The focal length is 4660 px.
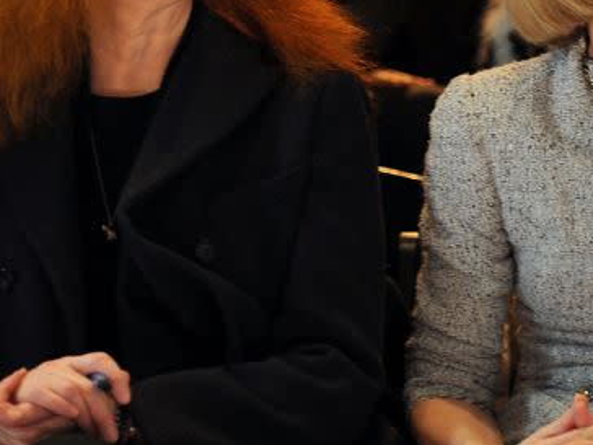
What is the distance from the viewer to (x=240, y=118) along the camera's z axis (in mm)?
5747

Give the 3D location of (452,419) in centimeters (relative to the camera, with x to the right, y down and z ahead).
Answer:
(19, 24, 569)

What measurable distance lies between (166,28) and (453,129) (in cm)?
39

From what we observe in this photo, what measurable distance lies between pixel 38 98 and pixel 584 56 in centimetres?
74

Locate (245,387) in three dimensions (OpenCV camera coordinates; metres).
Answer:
(-0.06, 0.19, 5.48)

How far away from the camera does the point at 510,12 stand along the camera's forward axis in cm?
612

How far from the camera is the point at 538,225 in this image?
19.1 ft

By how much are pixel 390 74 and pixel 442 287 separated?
101 cm

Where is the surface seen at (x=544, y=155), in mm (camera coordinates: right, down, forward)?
(312, -84, 5840)

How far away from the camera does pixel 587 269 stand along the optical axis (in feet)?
18.8

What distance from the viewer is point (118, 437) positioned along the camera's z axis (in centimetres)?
540

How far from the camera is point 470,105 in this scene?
234 inches

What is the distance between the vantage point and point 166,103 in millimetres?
5770

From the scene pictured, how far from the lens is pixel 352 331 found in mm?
5634

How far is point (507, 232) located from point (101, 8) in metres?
0.59

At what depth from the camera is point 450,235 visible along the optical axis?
19.3 ft

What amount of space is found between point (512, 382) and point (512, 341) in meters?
0.09

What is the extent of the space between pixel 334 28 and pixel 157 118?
0.38 meters
